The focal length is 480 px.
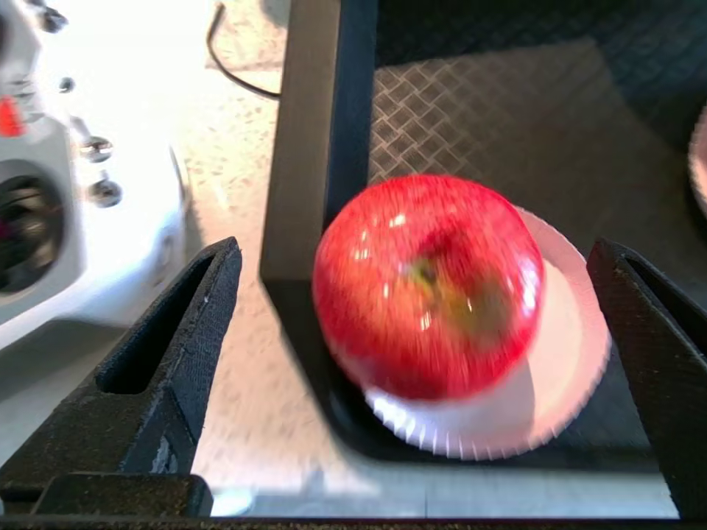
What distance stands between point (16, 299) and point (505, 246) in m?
0.17

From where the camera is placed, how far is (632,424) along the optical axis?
0.18 m

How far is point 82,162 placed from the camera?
0.18 metres

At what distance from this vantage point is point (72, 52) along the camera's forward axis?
0.20 meters

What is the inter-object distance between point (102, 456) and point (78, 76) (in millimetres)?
182

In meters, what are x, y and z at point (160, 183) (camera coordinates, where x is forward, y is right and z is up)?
(0.198, -0.079, 0.033)

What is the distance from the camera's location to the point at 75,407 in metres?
0.07

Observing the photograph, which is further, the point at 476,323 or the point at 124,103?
the point at 124,103

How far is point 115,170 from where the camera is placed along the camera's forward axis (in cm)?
18.3

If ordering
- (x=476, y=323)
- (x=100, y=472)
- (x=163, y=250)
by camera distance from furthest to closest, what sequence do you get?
(x=163, y=250)
(x=476, y=323)
(x=100, y=472)

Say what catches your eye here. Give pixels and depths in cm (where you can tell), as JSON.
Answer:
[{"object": "white controller", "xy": [15, 185], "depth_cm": 18.9}, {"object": "apple", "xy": [428, 287], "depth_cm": 14.3}, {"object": "speckled counter", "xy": [252, 397]}, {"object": "white paper plate", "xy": [560, 383]}, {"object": "dark tray", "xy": [495, 110]}]

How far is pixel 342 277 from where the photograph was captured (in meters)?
0.15

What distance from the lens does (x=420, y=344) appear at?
14.1 cm

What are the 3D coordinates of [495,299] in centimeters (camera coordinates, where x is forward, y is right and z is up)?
(14.1, 4.3, -1.0)

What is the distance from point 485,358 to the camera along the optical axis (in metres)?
0.14

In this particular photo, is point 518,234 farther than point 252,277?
No
